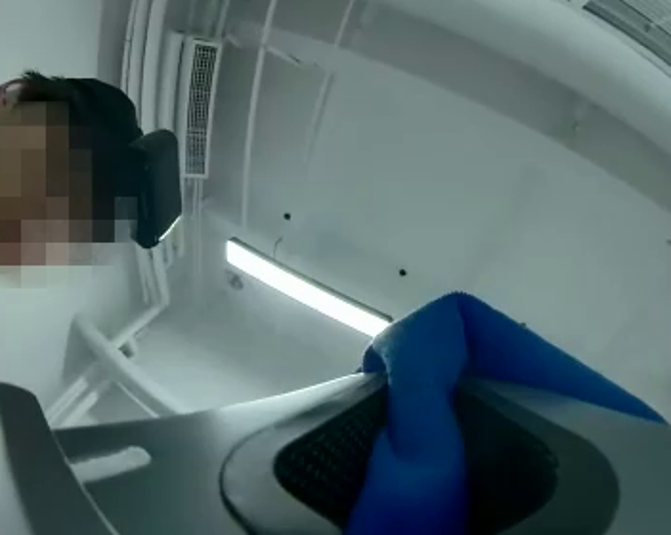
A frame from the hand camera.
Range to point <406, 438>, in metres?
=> 0.09 m
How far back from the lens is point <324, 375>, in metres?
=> 2.54 m
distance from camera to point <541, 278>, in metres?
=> 1.53 m
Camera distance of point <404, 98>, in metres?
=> 1.38 m
